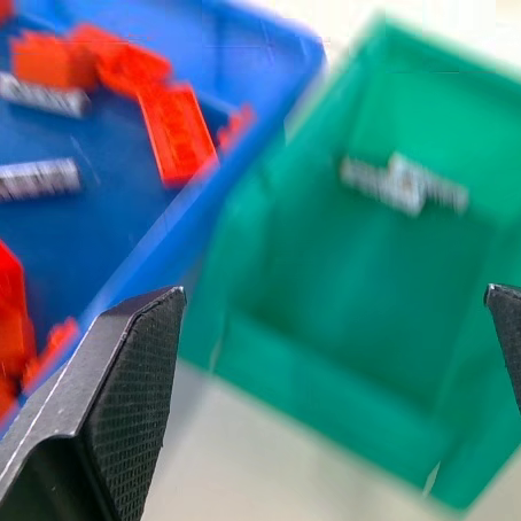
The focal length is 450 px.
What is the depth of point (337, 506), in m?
0.165
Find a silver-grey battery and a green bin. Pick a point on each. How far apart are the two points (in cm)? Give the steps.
Silver-grey battery: pixel (47, 178), depth ≈ 20.8 cm
Green bin: pixel (337, 306), depth ≈ 21.1 cm
Offset in the image plane ≈ 14.7 cm
Depth offset = 21.1 − 20.8 = 0.3 cm
Total distance = √(offset in the image plane² + depth offset²) = √(14.7² + 0.3²) = 14.7 cm
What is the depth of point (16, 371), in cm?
15.8
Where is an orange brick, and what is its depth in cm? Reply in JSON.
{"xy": [47, 60], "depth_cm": 22.8}
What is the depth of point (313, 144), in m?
0.178
